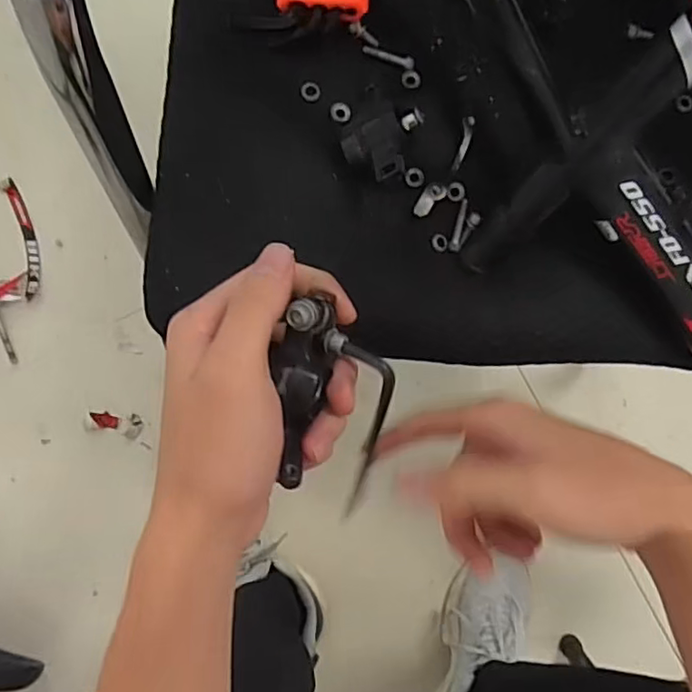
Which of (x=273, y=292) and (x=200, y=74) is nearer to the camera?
(x=273, y=292)

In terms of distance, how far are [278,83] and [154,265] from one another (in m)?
0.136

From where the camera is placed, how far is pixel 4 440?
76.1cm

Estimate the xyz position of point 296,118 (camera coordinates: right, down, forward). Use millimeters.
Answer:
(-30, -141, 363)

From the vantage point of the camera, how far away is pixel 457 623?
2.394 ft

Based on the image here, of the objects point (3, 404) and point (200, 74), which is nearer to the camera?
point (200, 74)

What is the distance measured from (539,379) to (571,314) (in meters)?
0.470

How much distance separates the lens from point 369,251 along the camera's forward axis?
36.4 cm

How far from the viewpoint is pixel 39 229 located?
0.796 meters

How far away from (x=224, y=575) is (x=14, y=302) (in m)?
0.683

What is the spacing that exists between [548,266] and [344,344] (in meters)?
0.174

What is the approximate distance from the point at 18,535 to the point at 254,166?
652mm

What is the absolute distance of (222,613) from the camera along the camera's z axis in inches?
9.07

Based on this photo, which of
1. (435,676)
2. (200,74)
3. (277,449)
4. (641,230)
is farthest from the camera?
(435,676)

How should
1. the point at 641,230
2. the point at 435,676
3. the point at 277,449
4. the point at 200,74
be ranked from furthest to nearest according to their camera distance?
the point at 435,676, the point at 200,74, the point at 641,230, the point at 277,449

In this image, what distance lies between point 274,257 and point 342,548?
633 mm

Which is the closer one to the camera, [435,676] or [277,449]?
[277,449]

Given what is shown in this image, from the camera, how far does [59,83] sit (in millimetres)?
266

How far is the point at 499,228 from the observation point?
1.170 ft

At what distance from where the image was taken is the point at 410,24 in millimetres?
386

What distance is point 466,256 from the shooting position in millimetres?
371

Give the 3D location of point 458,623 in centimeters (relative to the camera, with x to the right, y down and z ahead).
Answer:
(14.2, 34.9, 72.9)

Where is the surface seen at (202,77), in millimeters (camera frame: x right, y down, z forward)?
(-88, -166, 364)
